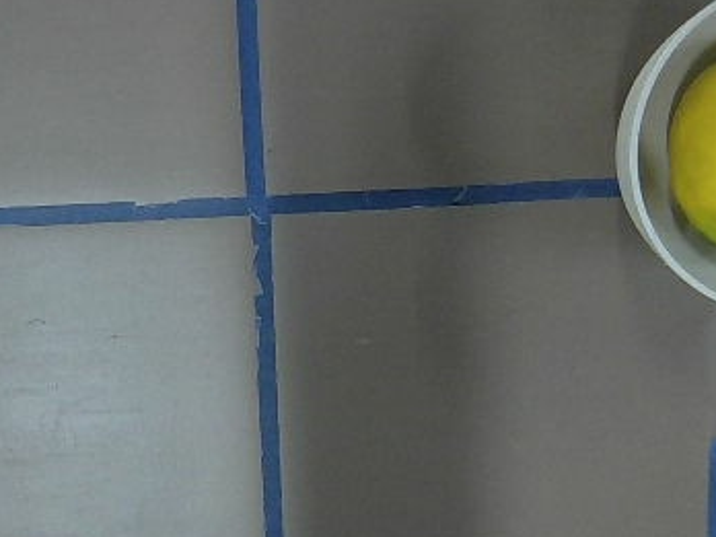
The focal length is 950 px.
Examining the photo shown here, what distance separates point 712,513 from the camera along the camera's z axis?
538 mm

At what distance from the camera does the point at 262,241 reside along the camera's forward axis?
485 millimetres

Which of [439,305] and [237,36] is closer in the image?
[237,36]

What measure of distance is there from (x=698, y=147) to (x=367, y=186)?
0.504ft

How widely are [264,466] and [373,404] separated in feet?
0.217

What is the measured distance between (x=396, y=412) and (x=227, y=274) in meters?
0.115

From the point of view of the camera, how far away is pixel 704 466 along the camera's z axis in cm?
53.3

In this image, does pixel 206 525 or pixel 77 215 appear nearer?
pixel 77 215

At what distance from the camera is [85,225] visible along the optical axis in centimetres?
47.2

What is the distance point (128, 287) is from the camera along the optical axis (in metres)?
0.479

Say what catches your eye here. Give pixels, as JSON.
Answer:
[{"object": "bowl", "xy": [655, 225]}]

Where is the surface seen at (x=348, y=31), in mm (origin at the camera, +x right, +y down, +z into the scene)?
(-5, -117, 475)

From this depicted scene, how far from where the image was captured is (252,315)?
48.9 cm

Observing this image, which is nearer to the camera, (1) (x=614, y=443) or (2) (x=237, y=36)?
(2) (x=237, y=36)

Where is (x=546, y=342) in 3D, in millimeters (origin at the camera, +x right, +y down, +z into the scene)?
(97, 39, 512)

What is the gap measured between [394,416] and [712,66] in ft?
0.753

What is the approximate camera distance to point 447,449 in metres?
0.514

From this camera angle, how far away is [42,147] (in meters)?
0.463
